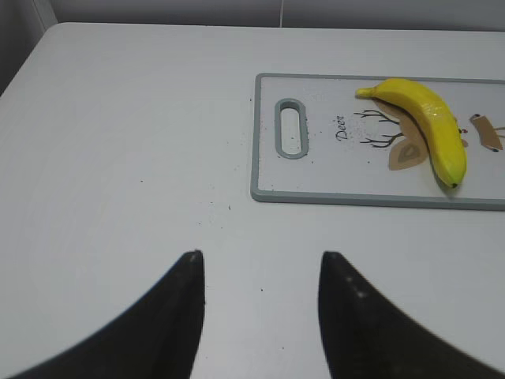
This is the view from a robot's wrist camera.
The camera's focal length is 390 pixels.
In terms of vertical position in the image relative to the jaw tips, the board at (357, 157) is further up.
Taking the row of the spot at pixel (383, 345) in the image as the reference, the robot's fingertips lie above it.
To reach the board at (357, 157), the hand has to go right.
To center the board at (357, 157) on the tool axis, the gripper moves 11.8 cm right and 6.7 cm down.
